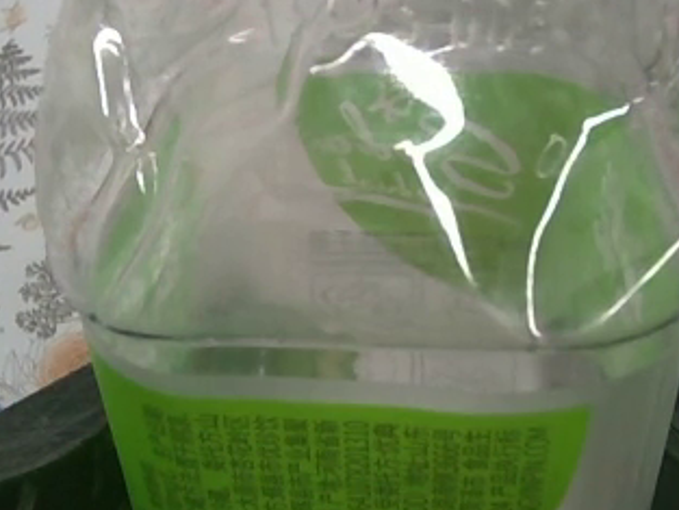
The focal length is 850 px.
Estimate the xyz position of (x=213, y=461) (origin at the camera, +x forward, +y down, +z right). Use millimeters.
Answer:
(67, 16, -9)

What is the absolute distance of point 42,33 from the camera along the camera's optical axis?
0.525 metres

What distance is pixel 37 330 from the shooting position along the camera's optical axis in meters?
0.436

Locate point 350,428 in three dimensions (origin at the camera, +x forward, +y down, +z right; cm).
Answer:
(6.2, 1.2, 0.1)

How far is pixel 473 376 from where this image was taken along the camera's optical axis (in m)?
0.060

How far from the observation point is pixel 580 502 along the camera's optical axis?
67 millimetres

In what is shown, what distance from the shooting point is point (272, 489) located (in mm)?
67

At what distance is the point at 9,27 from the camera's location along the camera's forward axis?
52.7 centimetres

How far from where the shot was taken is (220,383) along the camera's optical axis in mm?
62

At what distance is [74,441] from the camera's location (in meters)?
0.081

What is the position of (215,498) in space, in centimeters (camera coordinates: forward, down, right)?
(6.9, 1.9, -1.0)

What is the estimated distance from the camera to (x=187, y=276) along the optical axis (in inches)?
2.48
